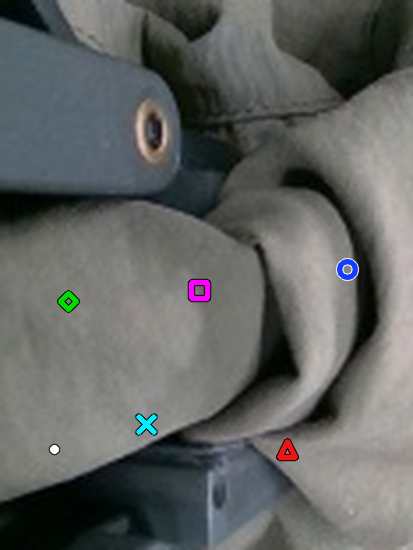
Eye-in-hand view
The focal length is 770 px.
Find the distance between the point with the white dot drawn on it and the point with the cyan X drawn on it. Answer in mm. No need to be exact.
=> Straight line: 9 mm.
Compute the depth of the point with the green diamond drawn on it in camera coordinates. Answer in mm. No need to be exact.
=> Roughly 68 mm from the viewpoint.
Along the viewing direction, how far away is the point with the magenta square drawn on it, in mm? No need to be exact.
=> Depth: 73 mm.
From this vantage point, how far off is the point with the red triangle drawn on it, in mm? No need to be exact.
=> Somewhere near 86 mm.
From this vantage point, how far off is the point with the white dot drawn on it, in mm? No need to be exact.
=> Approximately 68 mm.
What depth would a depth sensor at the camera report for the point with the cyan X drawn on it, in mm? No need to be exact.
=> The camera is 73 mm from the point with the cyan X drawn on it.
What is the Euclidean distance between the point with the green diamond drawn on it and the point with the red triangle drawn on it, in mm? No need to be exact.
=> Best guess: 33 mm.
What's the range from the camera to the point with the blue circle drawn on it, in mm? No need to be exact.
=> Its depth is about 81 mm.
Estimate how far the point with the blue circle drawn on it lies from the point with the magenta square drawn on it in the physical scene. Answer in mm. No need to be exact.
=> It comes to 18 mm.
